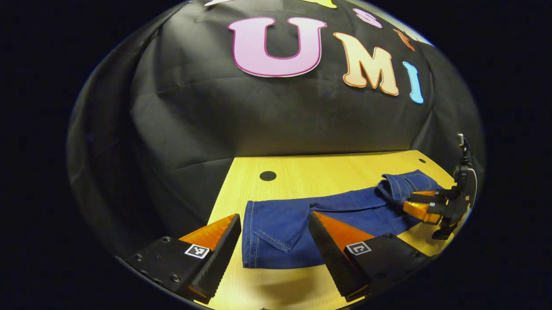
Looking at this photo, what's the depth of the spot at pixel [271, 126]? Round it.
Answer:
approx. 49 centimeters
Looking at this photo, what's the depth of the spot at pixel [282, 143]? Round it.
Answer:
approx. 53 centimeters
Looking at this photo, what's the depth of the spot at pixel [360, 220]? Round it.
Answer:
approx. 25 centimeters
